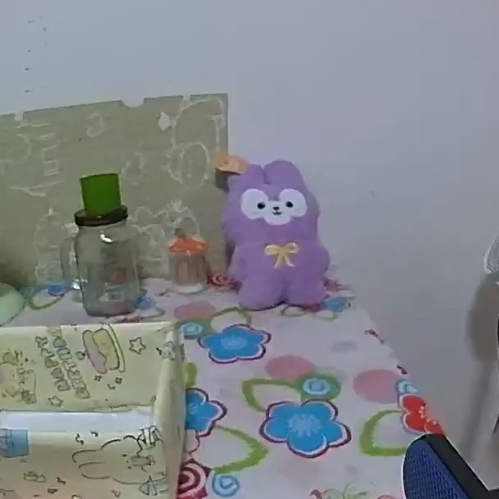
Question: Hey, in this wrist-cam shot, is the yellow cartoon-print fabric box @ (94,366) down or up from the purple plush rabbit?
Answer: Down

Question: Given that the yellow cartoon-print fabric box @ (94,366) won't move, must the purple plush rabbit go left or right to reach it?
Answer: Left

Question: Would getting the purple plush rabbit to the yellow cartoon-print fabric box @ (94,366) involve moving it closer to the camera or farther from the camera?
Answer: Closer

Question: Is the purple plush rabbit skinnier than 15 centimetres? Return a boolean.
Answer: True

